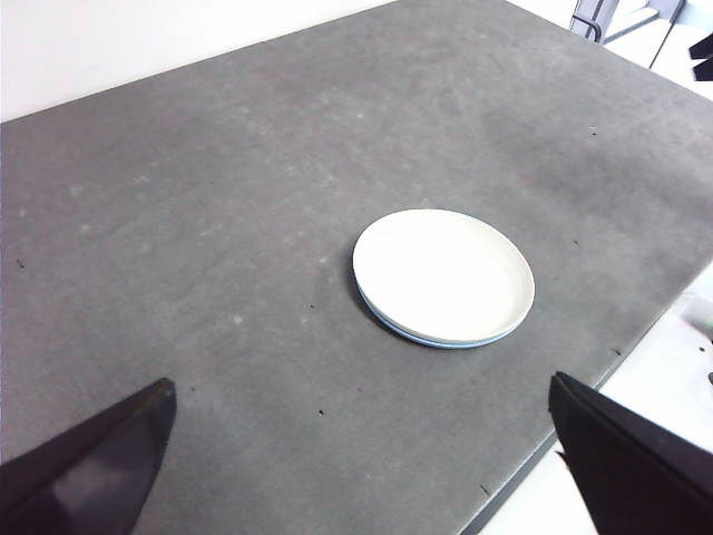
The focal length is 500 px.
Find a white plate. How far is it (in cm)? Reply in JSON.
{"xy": [441, 278], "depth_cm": 57.8}
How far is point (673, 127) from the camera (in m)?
0.828
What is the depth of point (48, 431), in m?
0.443
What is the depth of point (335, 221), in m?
0.637
